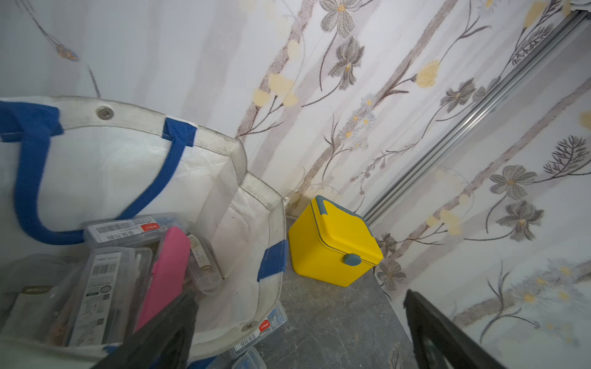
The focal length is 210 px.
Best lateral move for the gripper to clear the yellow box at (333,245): left.
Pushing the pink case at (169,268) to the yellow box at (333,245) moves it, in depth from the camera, farther
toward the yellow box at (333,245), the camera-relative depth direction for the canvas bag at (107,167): farther
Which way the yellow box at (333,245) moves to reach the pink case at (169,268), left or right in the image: left.
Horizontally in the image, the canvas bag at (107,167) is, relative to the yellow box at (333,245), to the left.
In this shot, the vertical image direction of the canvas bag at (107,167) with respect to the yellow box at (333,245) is up.
